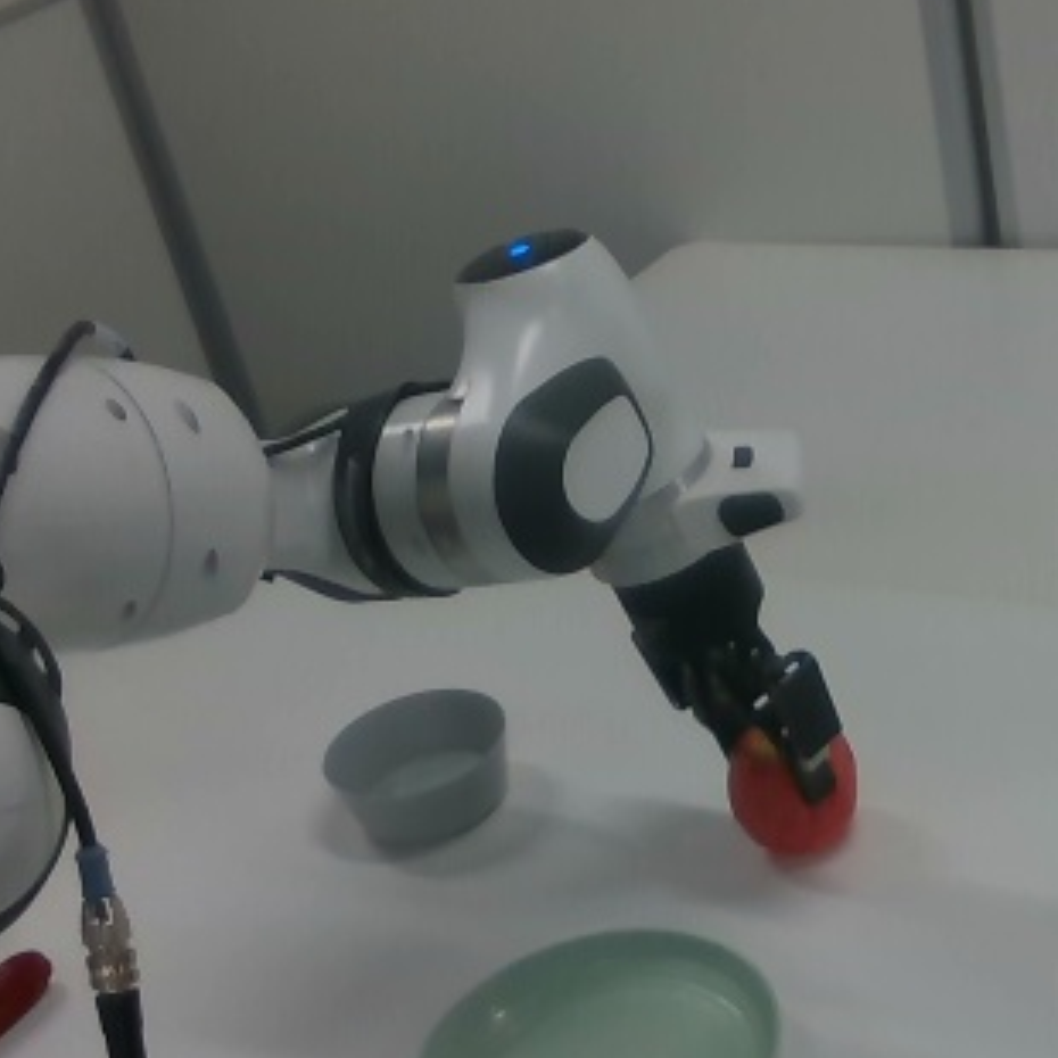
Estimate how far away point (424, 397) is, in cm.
99.2
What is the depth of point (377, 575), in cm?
100.3
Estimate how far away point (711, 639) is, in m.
1.105
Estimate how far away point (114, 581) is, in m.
0.735
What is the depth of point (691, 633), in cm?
110.1
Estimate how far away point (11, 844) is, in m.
0.631
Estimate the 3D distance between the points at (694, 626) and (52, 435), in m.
0.438
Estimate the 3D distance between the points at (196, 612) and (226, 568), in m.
0.021
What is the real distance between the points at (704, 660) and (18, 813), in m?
0.551
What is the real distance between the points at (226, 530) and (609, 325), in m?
0.291
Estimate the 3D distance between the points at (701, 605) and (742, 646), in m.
0.036
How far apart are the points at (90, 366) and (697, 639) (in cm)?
41.3
